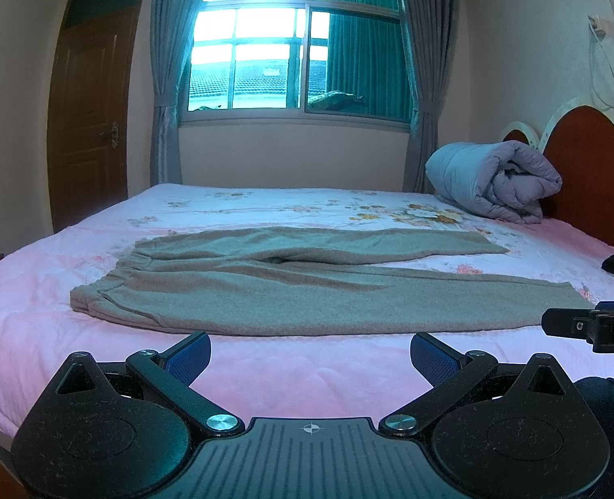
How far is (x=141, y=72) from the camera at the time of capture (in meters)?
1.642

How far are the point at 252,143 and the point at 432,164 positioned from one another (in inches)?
44.50

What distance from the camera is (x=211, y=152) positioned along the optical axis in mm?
1896

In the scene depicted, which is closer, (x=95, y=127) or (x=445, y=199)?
(x=445, y=199)

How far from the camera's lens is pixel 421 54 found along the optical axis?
1663mm

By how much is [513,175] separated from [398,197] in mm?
539

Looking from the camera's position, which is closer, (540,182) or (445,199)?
(540,182)

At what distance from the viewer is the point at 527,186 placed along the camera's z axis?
99.8 centimetres

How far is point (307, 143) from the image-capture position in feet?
6.334

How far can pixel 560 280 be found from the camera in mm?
494

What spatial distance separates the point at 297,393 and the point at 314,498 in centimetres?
22.6

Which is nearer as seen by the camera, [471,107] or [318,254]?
[318,254]

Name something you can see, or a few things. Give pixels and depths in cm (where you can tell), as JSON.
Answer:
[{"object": "pink floral bed", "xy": [304, 371], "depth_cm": 27.8}, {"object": "red headboard", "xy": [585, 159]}, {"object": "rolled grey-blue duvet", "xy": [495, 179], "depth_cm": 100.8}, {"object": "brown door", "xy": [88, 118], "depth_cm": 171.0}]

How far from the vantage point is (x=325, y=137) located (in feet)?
6.333

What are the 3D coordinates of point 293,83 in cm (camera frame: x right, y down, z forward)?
(-9.9, -117.8, 194.0)

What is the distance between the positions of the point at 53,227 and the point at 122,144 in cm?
98.7

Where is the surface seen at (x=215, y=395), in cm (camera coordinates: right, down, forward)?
(-8.1, 12.7, 23.9)

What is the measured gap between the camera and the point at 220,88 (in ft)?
6.264
